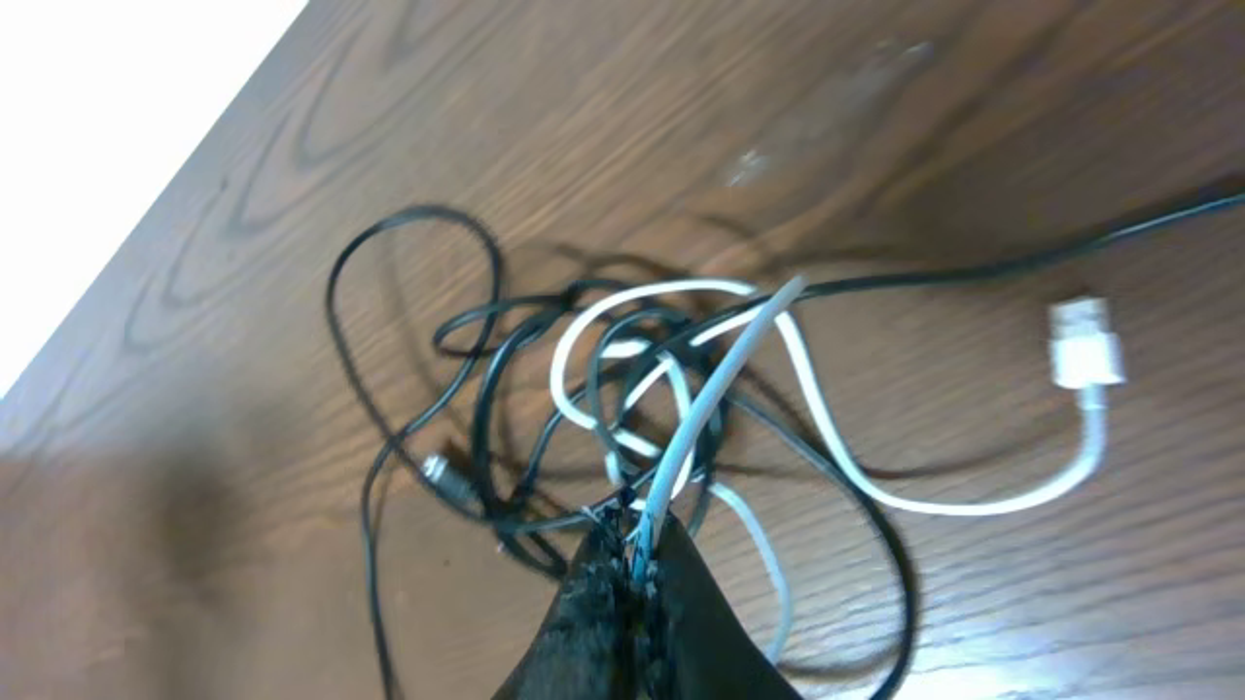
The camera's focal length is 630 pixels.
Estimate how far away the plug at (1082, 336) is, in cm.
19.3
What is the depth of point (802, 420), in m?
0.231
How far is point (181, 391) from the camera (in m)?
0.490
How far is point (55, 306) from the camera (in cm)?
63.1
